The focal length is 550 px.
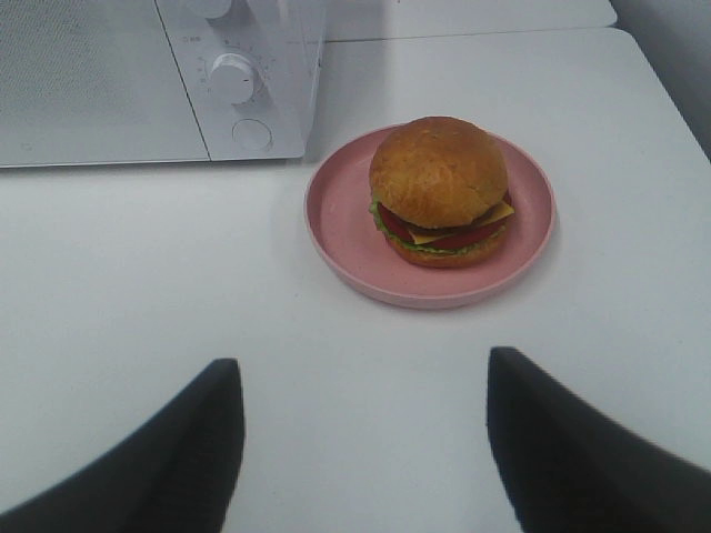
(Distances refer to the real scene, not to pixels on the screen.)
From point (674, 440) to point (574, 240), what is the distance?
17.0 cm

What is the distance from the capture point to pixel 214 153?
52.6cm

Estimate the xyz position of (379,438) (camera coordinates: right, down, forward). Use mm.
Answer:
(15, 123, 360)

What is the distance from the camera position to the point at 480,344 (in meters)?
0.401

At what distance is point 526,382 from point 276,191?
44.4 centimetres

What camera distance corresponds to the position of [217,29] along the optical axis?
0.432 metres

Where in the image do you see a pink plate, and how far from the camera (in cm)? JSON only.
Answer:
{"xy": [340, 227], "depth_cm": 47.9}

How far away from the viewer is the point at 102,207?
524mm

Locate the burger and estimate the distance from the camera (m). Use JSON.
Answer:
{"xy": [442, 191], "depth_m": 0.385}

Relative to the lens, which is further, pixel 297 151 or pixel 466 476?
pixel 297 151

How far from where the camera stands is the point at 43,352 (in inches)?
16.57

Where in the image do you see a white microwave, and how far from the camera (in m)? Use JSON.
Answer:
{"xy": [123, 77], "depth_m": 0.466}

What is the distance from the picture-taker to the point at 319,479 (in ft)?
1.135

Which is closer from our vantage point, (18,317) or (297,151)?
(18,317)

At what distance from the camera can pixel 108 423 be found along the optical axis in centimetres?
38.0

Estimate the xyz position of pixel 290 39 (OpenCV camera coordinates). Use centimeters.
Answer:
(-5.3, -16.9, 45.4)

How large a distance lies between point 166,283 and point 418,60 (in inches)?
15.68

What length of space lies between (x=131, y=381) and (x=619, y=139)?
19.04 inches

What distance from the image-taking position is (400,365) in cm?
39.4

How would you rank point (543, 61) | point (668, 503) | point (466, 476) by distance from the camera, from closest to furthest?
point (668, 503)
point (466, 476)
point (543, 61)
